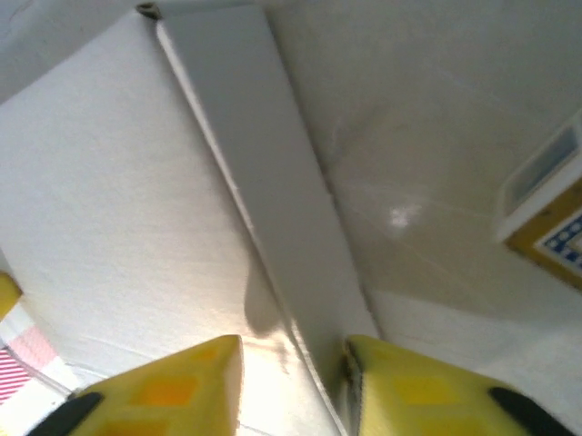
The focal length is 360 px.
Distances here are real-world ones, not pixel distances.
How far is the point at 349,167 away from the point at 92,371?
20.0 centimetres

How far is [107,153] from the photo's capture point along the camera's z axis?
8.3cm

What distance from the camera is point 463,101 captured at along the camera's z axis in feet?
0.212

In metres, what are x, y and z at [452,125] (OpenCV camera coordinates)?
(0.032, -0.018, 0.068)

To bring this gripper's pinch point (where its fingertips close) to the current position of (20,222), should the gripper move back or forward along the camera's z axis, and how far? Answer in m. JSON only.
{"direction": "forward", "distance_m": 0.048}

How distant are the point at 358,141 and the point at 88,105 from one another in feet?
0.197

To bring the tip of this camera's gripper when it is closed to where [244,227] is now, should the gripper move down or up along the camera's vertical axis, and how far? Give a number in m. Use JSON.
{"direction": "up", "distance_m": 0.033}

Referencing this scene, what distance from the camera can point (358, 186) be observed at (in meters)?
0.086

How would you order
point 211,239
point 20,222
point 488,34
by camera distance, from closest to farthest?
point 488,34, point 211,239, point 20,222

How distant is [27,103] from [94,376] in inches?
6.82

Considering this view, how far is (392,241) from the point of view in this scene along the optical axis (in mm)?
90

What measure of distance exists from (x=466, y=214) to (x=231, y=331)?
0.065m

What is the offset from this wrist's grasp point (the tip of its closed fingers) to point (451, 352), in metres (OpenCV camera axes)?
(0.045, 0.003, 0.008)

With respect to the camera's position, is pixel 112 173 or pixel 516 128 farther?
pixel 112 173

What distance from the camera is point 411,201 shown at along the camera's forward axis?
0.081m

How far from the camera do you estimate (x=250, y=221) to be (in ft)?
0.235

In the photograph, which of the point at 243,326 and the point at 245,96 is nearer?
the point at 245,96

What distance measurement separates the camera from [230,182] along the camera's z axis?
0.069 m

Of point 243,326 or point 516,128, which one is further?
point 243,326

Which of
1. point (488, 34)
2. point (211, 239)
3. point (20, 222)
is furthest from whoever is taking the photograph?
point (20, 222)

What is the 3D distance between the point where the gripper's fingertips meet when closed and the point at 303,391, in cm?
1.1

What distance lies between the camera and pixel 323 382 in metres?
0.087

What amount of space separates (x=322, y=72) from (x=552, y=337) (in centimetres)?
8.0

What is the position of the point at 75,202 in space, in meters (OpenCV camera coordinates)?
(-0.062, -0.005, 0.104)

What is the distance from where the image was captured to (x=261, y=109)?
73 mm

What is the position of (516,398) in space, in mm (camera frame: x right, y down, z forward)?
(39, 31, 60)
